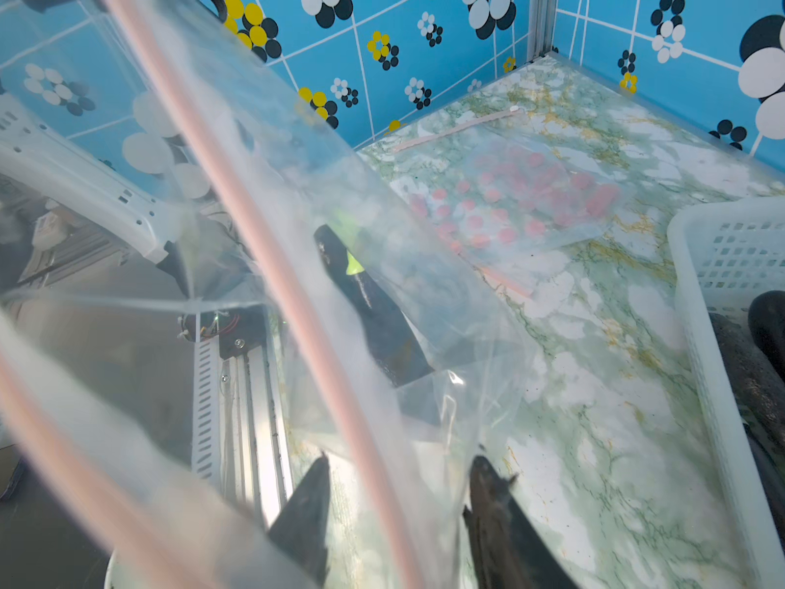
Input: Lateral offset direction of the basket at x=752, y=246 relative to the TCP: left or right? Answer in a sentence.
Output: To bring the tool in line with the basket at x=752, y=246, nudge it right.
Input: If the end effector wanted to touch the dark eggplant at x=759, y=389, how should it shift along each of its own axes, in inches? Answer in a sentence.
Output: In the gripper frame, the offset from the fingertips to the dark eggplant at x=759, y=389 is 12.7 inches right, 4.5 inches down and 6.3 inches forward.
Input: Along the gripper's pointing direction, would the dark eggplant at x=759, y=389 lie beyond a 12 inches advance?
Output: no
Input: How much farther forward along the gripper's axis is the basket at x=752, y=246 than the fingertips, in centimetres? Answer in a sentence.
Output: Only counting the approach direction, the basket at x=752, y=246 is forward of the fingertip plane by 24.3 centimetres.
